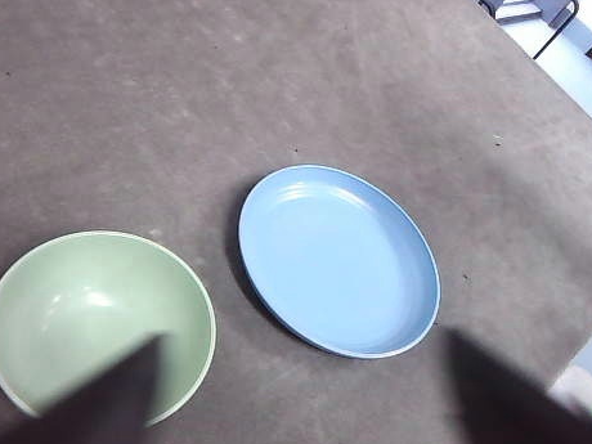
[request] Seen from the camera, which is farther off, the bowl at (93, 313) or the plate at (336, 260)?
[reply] The plate
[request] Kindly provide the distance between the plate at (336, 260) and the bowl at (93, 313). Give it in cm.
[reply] Approx. 21.8 centimeters
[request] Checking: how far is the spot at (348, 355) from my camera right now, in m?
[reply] Approx. 0.466 meters
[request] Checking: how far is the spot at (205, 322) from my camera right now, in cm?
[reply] Approx. 41.9 centimeters
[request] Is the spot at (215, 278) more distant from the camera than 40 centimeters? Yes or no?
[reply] Yes
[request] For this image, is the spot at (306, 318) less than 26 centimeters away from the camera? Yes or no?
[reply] No
